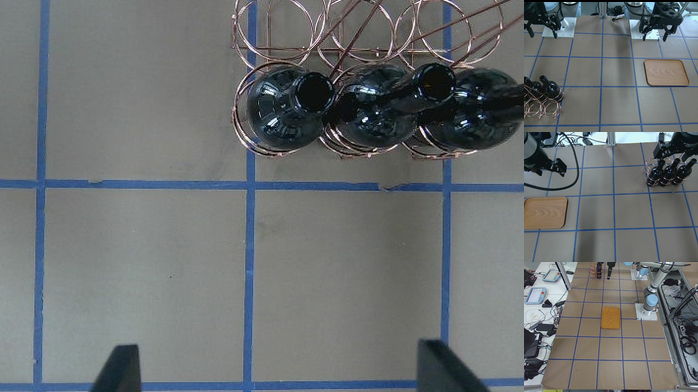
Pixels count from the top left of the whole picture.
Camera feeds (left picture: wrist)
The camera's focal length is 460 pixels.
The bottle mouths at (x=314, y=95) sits 17.5 cm from the gripper's fingertips.
